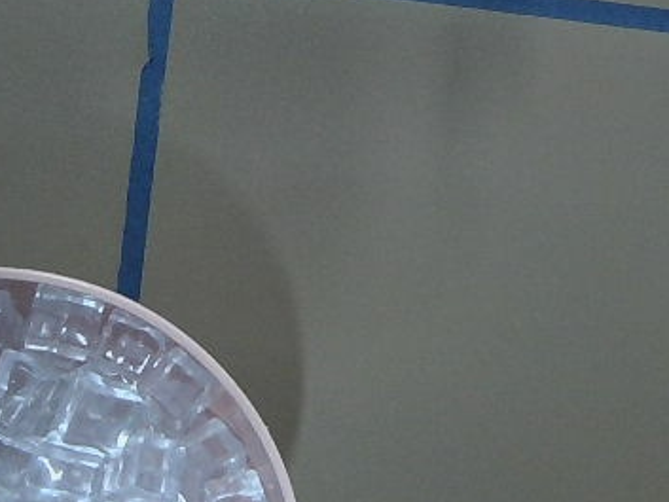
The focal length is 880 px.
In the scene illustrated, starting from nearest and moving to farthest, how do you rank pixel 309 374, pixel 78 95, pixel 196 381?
pixel 196 381
pixel 78 95
pixel 309 374

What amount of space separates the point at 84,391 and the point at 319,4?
18.4 centimetres

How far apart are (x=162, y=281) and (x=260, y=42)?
0.110m

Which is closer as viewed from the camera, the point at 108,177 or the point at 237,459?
the point at 237,459

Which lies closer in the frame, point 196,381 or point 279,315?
point 196,381

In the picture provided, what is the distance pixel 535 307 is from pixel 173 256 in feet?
0.521

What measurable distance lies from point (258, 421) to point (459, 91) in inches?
6.89

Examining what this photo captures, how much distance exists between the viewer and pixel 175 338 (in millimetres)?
275

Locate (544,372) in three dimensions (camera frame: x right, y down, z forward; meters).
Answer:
(0.092, 0.053, 0.395)

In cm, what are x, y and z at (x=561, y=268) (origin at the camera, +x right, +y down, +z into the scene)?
(9.9, 0.7, 39.1)

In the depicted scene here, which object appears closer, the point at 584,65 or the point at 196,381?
the point at 196,381

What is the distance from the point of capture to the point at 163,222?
14.45 inches

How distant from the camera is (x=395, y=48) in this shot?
0.372 metres

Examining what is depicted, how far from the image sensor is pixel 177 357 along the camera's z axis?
1.038 feet

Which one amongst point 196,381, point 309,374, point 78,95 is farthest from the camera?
point 309,374

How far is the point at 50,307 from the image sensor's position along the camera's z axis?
30.3 cm

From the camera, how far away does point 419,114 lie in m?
0.376

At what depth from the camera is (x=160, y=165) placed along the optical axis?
1.196 feet

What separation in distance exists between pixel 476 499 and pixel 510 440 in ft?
0.097

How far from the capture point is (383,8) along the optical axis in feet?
1.213

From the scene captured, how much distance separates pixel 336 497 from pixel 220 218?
0.130 metres

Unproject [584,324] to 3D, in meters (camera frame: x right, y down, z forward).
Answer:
(0.109, 0.032, 0.395)

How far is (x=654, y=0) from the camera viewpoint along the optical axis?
0.384 meters
